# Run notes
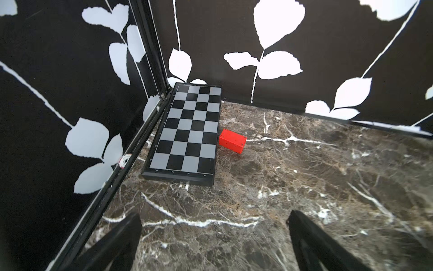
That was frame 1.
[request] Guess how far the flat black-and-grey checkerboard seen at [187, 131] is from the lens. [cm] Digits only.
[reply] 35.6
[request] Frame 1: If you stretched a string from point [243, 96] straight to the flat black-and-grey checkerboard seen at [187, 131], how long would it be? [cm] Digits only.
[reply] 22.4
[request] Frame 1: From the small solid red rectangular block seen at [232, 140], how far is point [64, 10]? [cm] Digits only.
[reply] 34.9
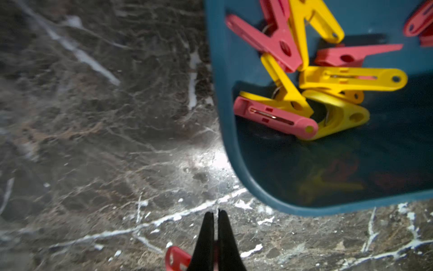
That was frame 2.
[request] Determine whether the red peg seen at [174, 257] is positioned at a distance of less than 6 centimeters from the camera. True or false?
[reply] false
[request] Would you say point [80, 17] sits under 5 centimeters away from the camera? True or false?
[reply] false
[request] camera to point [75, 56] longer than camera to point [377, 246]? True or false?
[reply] false
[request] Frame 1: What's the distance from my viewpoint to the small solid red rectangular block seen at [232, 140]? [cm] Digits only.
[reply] 34.3
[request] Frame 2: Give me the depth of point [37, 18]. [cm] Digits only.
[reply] 9.6
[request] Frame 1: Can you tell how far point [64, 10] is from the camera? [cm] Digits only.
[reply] 22.9
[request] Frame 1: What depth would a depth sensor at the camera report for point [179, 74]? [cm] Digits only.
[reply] 47.8
